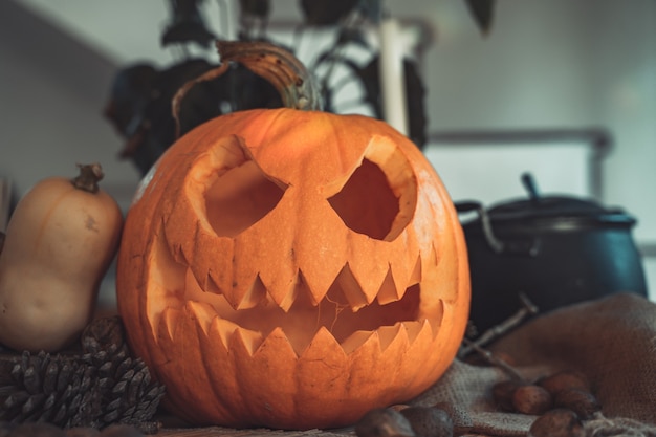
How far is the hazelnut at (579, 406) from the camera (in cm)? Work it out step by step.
Opposite edges: (558, 393), (597, 410)
Actual size ≈ 5.0 cm
Apparent size = sqrt((597 - 558)^2 + (410 - 393)^2) = 43 px
Focal length ≈ 660 px
Depth = focal length * actual size / apparent size = 660 * 5.0 / 43 = 76.7 cm
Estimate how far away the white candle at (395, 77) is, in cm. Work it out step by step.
Opposite edges: (388, 18), (396, 129)
Actual size ≈ 22.0 cm
Apparent size = sqrt((396 - 388)^2 + (129 - 18)^2) = 111 px
Depth = focal length * actual size / apparent size = 660 * 22.0 / 111 = 130.8 cm
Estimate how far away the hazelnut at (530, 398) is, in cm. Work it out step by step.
Opposite edges: (512, 400), (552, 400)
Actual size ≈ 4.9 cm
Apparent size = 552 - 512 = 40 px
Depth = focal length * actual size / apparent size = 660 * 4.9 / 40 = 80.9 cm
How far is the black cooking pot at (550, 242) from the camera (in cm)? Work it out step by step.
Opposite edges: (468, 256), (635, 221)
Actual size ≈ 29.7 cm
Apparent size = sqrt((635 - 468)^2 + (256 - 221)^2) = 171 px
Depth = focal length * actual size / apparent size = 660 * 29.7 / 171 = 114.6 cm
